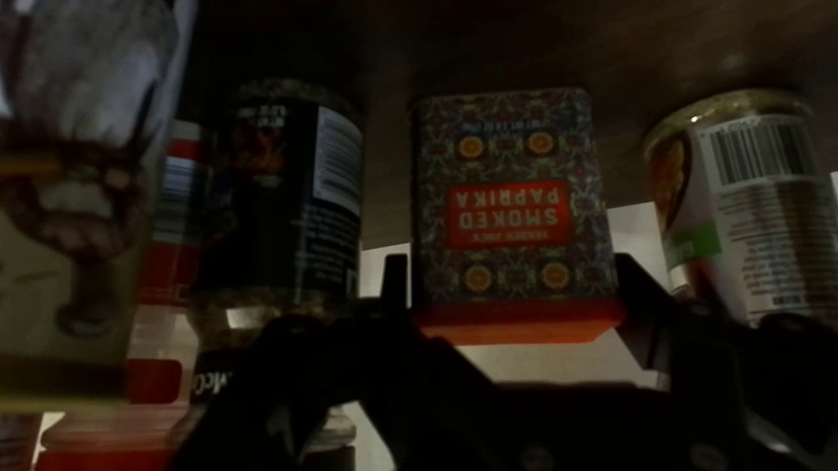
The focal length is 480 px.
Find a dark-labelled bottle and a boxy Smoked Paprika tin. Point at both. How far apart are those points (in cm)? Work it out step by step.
Dark-labelled bottle: pixel (277, 210), depth ≈ 14.0 cm
Boxy Smoked Paprika tin: pixel (508, 156), depth ≈ 15.4 cm
Offset in the image plane ≈ 7.2 cm
Depth offset = 15.4 - 14.0 = 1.4 cm
Straight-line distance = √(offset in the image plane² + depth offset²) = √(7.2² + 1.4²) = 7.3 cm
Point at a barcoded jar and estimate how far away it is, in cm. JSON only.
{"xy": [752, 197], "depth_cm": 15.5}
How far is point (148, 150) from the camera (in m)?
0.096
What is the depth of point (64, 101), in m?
0.079
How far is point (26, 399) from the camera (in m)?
0.068
